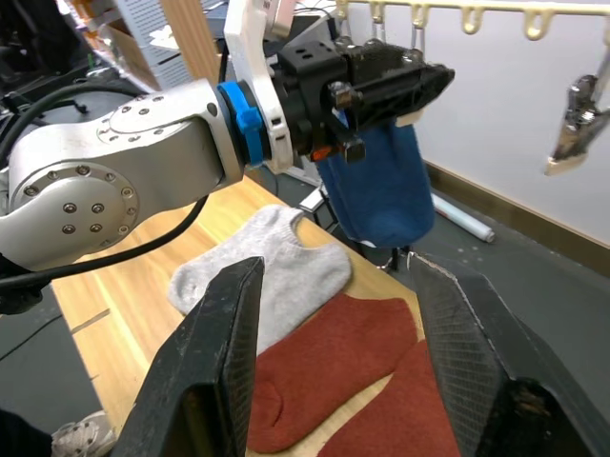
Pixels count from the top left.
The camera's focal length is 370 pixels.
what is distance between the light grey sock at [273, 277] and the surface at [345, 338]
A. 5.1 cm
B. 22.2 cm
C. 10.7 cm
C.
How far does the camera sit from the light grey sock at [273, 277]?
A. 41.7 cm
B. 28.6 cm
A.
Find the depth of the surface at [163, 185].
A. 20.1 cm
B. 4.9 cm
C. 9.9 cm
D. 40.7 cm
A.
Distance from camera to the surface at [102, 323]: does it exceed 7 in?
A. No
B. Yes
B.
